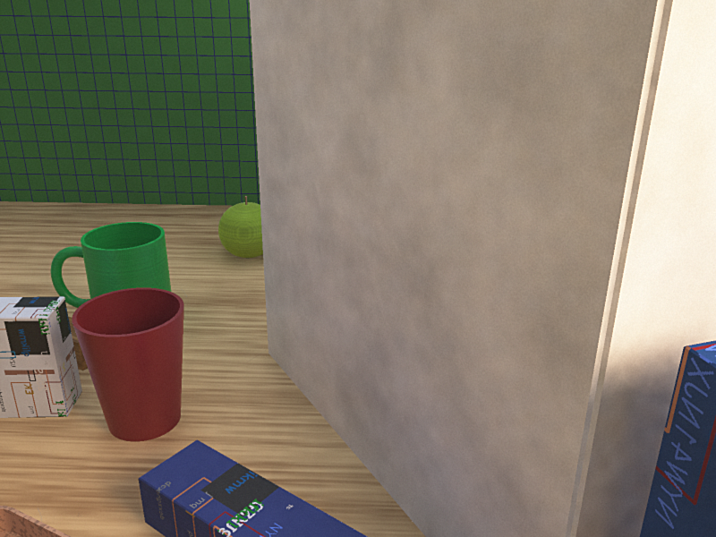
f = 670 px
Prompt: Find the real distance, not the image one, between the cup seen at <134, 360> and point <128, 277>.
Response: 16.6 cm

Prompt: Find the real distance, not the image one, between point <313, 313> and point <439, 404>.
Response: 16.2 cm

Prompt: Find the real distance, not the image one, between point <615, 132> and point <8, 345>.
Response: 45.4 cm

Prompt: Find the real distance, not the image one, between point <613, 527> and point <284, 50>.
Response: 35.5 cm

